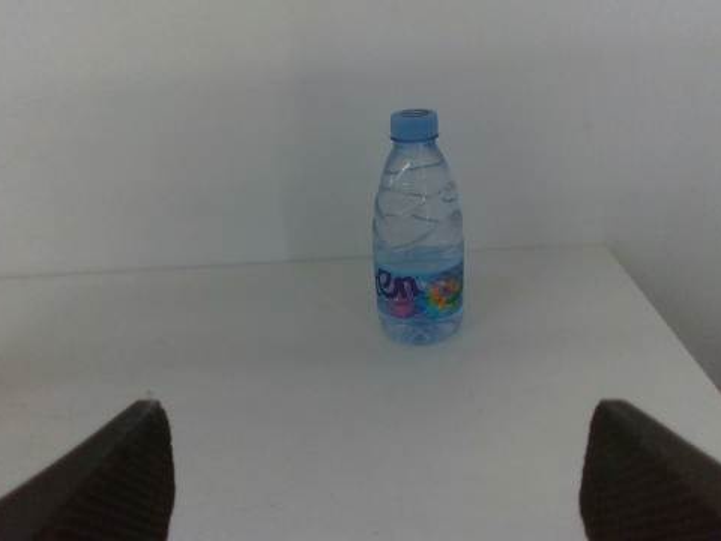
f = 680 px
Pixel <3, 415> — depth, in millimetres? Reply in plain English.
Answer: Pixel <3, 415> lies at roughly 457 mm from the camera.
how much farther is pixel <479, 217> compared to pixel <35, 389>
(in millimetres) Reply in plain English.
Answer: Relative to the camera, pixel <479, 217> is deeper than pixel <35, 389> by 155 mm.
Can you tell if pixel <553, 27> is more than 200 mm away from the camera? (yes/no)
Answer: yes
